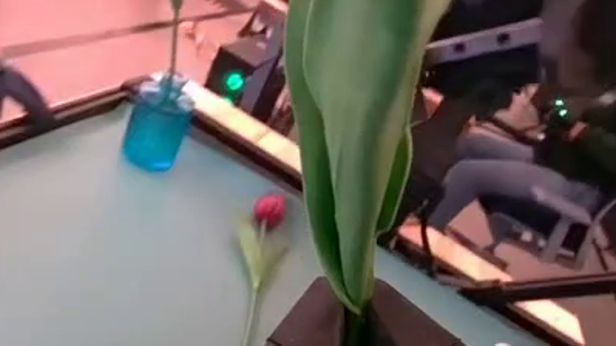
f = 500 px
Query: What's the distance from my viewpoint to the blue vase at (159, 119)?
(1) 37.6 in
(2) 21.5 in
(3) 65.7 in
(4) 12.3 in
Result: 2
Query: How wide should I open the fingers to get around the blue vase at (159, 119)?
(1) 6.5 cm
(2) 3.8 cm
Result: 1
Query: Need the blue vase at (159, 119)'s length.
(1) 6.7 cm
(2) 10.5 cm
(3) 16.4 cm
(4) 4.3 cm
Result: 2
